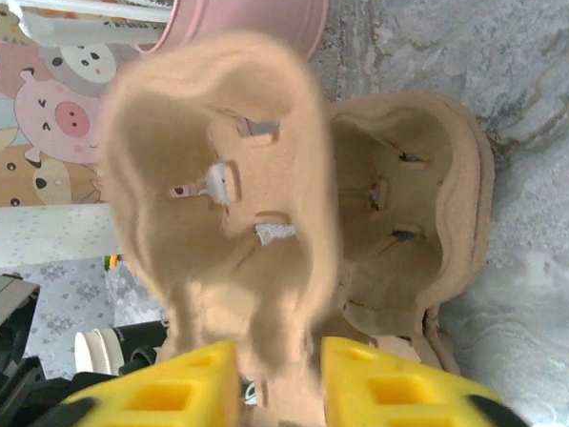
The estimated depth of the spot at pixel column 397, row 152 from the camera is 21.9 cm.
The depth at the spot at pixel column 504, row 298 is 19.4 cm.
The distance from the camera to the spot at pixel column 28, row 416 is 16.5 cm.
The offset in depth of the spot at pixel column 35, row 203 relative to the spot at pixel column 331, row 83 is -6.0 cm.
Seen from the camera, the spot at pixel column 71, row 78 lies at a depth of 25.5 cm.
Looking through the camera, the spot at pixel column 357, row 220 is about 23.6 cm away.
